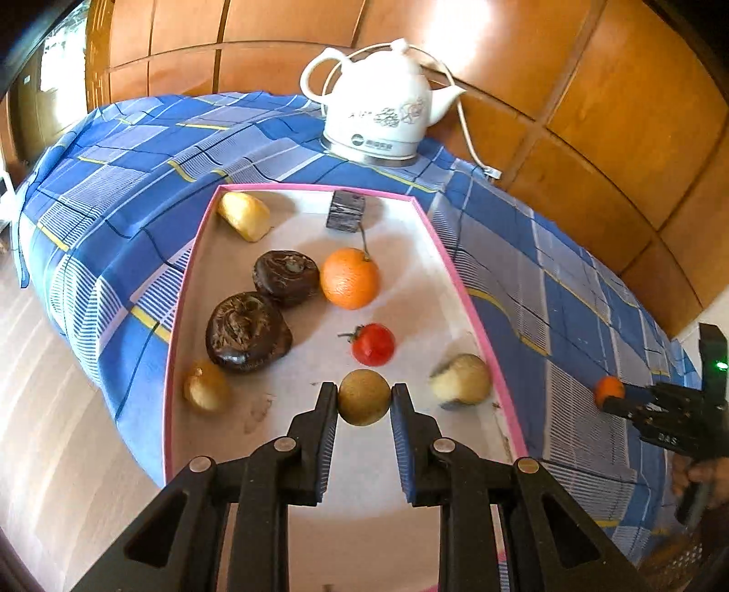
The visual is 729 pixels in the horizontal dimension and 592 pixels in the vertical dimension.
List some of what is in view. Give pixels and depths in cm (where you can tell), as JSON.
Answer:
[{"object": "red tomato", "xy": [374, 345], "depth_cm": 16.0}, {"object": "small brown fruit", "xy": [363, 397], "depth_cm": 10.9}, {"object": "small round fruit", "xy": [206, 387], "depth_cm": 12.0}, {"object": "white kettle", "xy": [378, 119], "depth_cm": 29.8}, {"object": "mandarin", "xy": [609, 390]}, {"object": "pink-rimmed tray", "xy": [460, 292], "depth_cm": 19.8}]

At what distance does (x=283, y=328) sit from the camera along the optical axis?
0.511 feet

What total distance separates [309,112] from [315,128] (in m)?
0.108

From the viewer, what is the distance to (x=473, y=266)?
24.5 centimetres

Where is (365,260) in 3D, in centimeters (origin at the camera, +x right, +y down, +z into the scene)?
(0.2, -3.7, 17.7)

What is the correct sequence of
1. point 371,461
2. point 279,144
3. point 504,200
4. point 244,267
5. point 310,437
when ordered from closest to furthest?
point 310,437, point 371,461, point 244,267, point 279,144, point 504,200

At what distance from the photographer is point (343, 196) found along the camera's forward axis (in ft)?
0.719

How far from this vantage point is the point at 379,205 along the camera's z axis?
0.845 ft

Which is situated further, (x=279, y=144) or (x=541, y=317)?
(x=279, y=144)

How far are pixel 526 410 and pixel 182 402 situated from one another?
0.228 metres

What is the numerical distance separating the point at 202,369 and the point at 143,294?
100mm

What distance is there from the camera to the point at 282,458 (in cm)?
7.0

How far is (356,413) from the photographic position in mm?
108

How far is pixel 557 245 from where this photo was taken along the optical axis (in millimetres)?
401

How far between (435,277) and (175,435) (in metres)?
0.215

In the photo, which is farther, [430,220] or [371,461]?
[430,220]

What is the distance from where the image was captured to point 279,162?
0.988ft

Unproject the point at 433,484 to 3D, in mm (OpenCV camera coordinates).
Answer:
(20, 47, 68)
